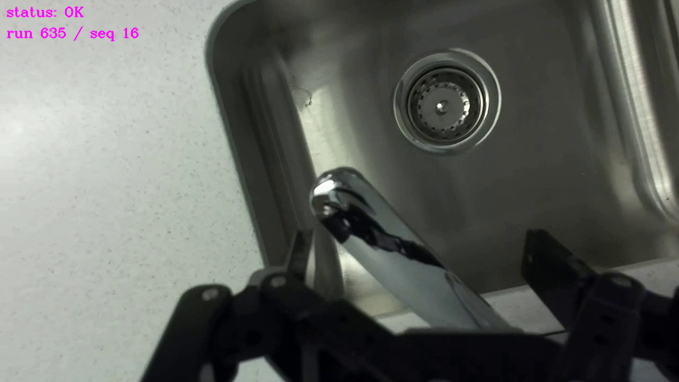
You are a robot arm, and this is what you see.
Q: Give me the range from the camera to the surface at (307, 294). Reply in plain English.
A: The surface at (307, 294) sits 109 mm from the camera.
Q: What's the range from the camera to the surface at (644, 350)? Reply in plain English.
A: The scene depth at the surface at (644, 350) is 114 mm.
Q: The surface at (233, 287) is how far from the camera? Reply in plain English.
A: In camera coordinates, the surface at (233, 287) has a depth of 320 mm.
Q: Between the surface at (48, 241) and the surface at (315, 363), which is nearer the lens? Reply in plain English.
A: Looking at the surface at (315, 363) and the surface at (48, 241), the camera sits closer to the surface at (315, 363).
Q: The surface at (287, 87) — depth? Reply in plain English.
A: The distance from the camera to the surface at (287, 87) is 438 mm.
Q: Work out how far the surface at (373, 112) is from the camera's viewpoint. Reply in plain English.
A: Along the camera's viewing axis, the surface at (373, 112) is 448 mm out.
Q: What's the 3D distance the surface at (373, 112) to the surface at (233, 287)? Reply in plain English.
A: The distance of the surface at (373, 112) from the surface at (233, 287) is about 247 mm.
